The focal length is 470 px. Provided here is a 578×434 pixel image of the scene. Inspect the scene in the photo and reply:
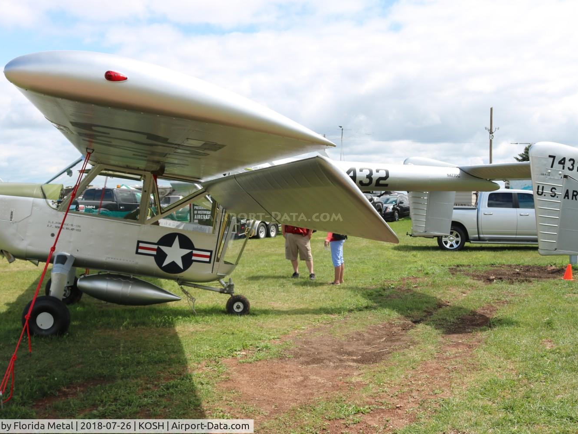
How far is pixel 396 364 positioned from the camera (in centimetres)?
477

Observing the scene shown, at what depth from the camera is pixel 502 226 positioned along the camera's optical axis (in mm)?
14522

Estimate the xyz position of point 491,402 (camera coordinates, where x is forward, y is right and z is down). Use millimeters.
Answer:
(3725, 1587, 1462)

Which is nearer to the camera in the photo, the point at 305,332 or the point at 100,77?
the point at 100,77

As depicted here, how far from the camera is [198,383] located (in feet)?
13.9

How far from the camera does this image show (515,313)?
261 inches

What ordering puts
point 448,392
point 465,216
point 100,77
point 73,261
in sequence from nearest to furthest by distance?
point 100,77 → point 448,392 → point 73,261 → point 465,216

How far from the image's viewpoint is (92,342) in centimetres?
537

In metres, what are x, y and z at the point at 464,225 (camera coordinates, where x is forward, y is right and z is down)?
(14.85, 5.51, 0.25)

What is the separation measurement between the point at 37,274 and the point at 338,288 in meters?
6.54

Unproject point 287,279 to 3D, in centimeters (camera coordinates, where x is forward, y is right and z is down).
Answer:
(1006, -4, 134)

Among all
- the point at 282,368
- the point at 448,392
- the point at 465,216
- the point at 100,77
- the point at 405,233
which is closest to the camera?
the point at 100,77

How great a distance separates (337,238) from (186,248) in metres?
3.69

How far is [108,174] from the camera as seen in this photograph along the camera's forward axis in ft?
20.5

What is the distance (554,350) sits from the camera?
4.87 meters

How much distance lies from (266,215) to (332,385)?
1.77 meters

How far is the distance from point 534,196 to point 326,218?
14.0ft

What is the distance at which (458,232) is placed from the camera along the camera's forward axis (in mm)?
14925

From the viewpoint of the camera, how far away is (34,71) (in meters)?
2.32

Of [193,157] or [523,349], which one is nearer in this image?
[193,157]

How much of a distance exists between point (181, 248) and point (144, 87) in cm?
432

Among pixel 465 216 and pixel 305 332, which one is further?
pixel 465 216

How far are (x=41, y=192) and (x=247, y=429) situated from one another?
444 centimetres
